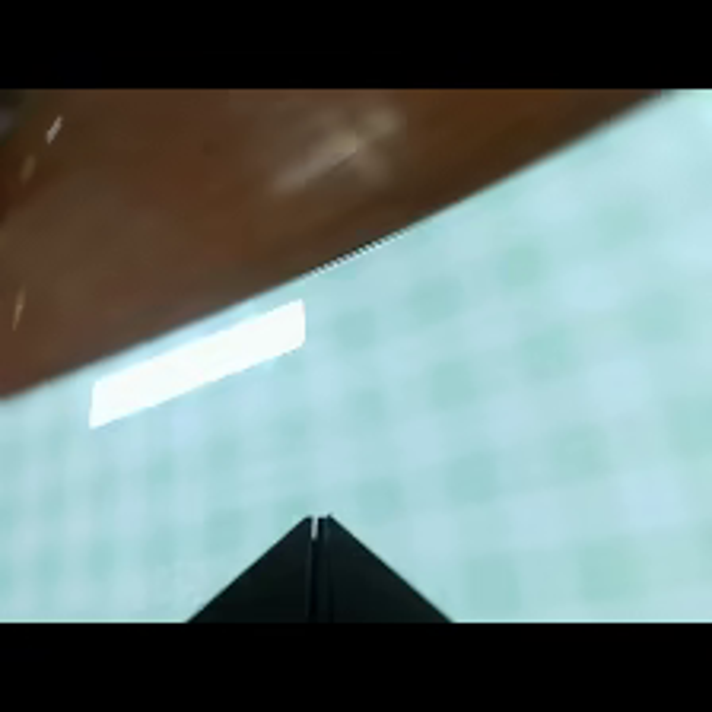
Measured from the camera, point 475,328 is 56.8 cm away.
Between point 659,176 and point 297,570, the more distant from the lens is point 659,176.
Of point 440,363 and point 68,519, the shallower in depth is point 440,363.
